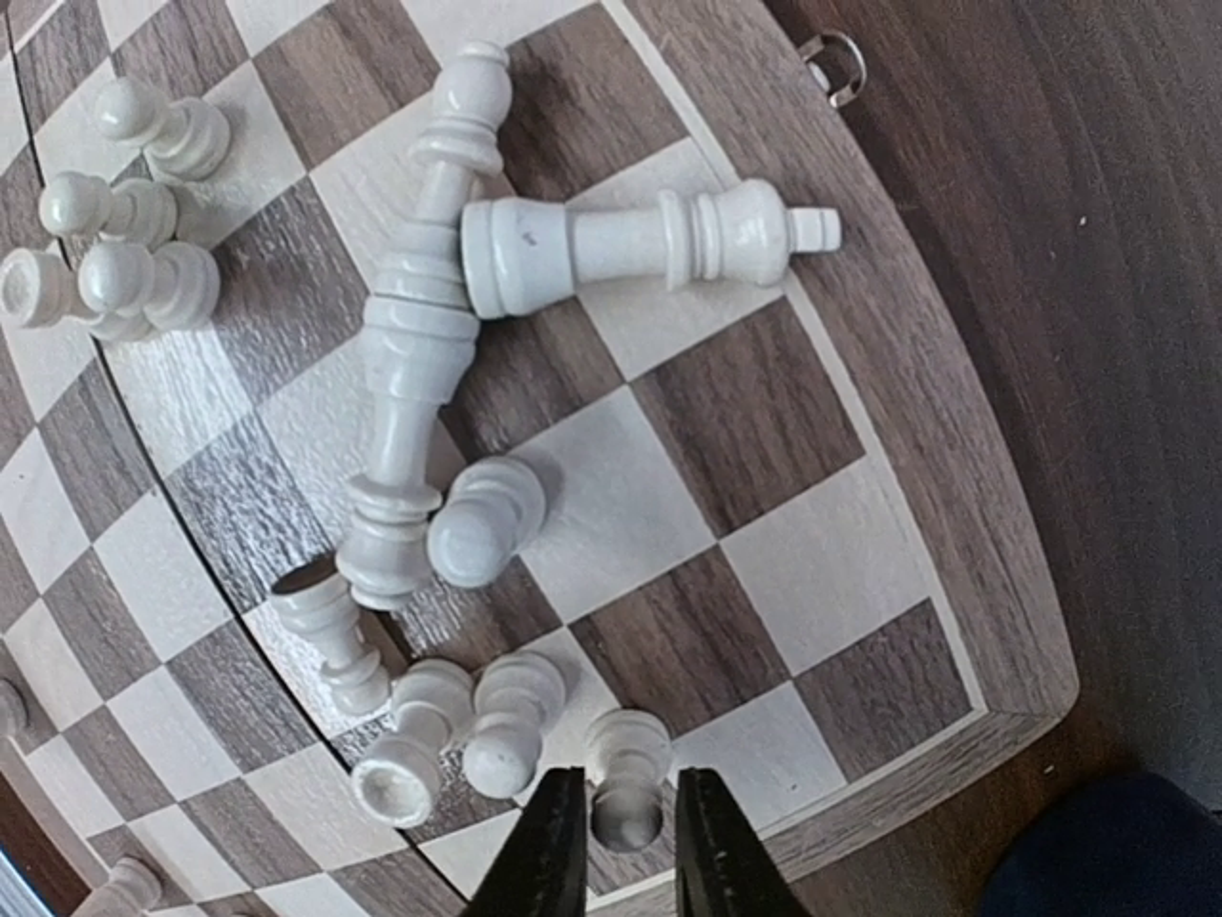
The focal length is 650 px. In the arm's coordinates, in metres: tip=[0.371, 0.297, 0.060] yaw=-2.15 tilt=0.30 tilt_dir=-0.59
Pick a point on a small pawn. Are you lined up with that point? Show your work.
Small pawn: pixel (520, 696)
Going straight down, the gripper lands at: (631, 800)
Offset right in the picture ≈ -0.017 m
Offset up in the picture ≈ 0.014 m
Picture right, in the arm's axes = (cos(yaw), sin(yaw)) = (cos(-2.15), sin(-2.15)) = (-0.547, -0.837)
Picture up, in the arm's axes = (-sin(yaw), cos(yaw)) = (0.837, -0.547)
Move = offset right × picture right + offset up × picture up = -0.017 × (-0.547, -0.837) + 0.014 × (0.837, -0.547) = (0.021, 0.007) m
New position = tip + move = (0.371, 0.297) + (0.021, 0.007) = (0.392, 0.304) m
Distance to move = √(0.021² + 0.007²) = 0.022 m
Lined up (within 0.02 m)? 0.022 ≥ 0.02, so no
